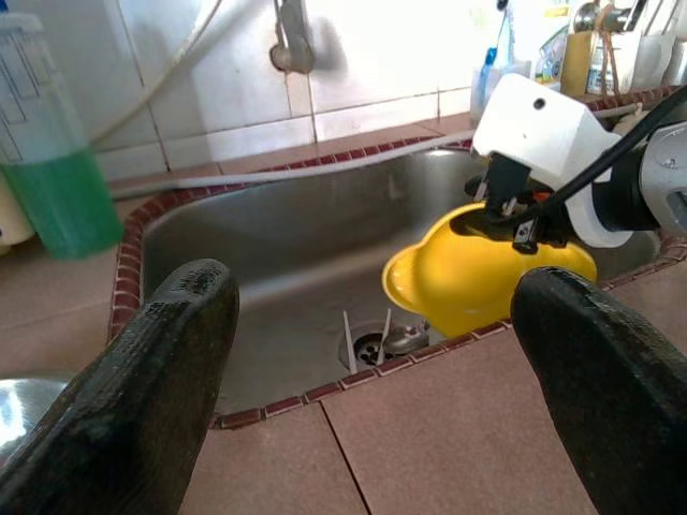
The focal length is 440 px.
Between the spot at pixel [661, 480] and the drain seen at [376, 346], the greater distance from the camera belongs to the drain seen at [376, 346].
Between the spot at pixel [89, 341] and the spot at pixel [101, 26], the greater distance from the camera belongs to the spot at pixel [101, 26].
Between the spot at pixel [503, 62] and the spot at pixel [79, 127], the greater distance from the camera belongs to the spot at pixel [503, 62].
